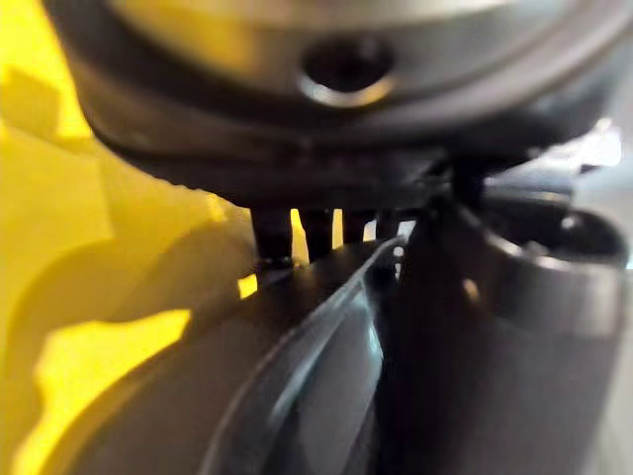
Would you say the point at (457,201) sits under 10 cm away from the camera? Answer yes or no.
Yes
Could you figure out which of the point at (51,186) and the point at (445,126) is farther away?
The point at (51,186)
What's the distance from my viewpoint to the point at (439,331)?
7.2 cm
